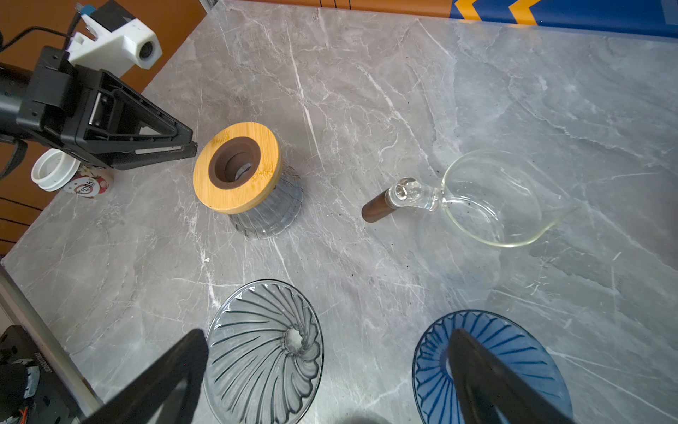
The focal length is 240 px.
(1) If a plan requires the blue dripper at pixel (526, 362) to be right of the gripper in the camera view, is that requirement met? Return JSON.
Solution: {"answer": "yes"}
(2) Shove the wood handle at pixel (379, 207) away from the blue dripper at pixel (526, 362): does it go left or right in this picture? Return JSON.
Solution: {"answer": "left"}
